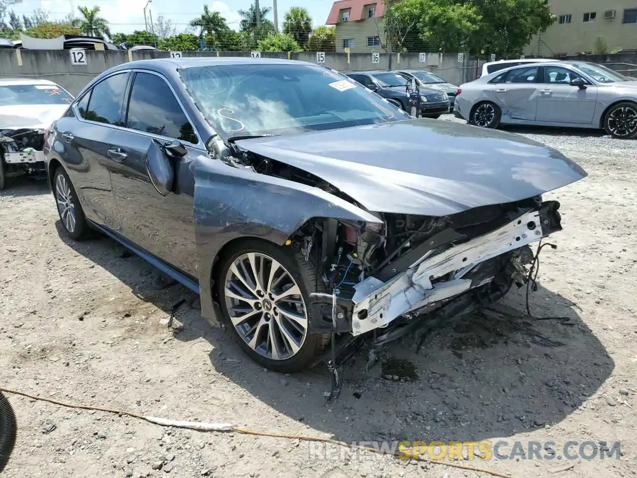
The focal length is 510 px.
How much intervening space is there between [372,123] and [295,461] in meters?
2.36

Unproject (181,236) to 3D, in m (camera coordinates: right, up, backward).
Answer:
(-0.91, 0.01, -3.43)

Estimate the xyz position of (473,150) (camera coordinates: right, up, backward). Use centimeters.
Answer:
(87, 50, -290)

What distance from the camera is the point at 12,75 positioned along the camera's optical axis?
14.6m

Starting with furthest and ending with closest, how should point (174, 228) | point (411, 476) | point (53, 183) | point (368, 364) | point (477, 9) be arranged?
point (477, 9)
point (53, 183)
point (174, 228)
point (368, 364)
point (411, 476)

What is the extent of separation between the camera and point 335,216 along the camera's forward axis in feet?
7.73

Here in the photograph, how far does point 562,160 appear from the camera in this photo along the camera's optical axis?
9.80 feet

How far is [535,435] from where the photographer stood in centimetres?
251

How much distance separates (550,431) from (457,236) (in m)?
1.07

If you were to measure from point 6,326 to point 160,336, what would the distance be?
1.23m

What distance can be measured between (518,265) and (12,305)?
152 inches

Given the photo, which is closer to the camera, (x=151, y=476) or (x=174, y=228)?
(x=151, y=476)

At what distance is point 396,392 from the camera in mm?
2854

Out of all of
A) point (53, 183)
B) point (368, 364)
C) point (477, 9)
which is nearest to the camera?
point (368, 364)

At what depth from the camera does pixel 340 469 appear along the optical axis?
7.72ft

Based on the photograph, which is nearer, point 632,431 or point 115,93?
point 632,431

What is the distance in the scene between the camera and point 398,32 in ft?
115

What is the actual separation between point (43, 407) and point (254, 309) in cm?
129

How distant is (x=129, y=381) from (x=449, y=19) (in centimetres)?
3116

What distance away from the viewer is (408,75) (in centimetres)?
1612

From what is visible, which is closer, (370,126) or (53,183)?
(370,126)

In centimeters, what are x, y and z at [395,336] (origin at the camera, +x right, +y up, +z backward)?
(41, -52, -273)

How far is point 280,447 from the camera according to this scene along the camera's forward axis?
2504 millimetres
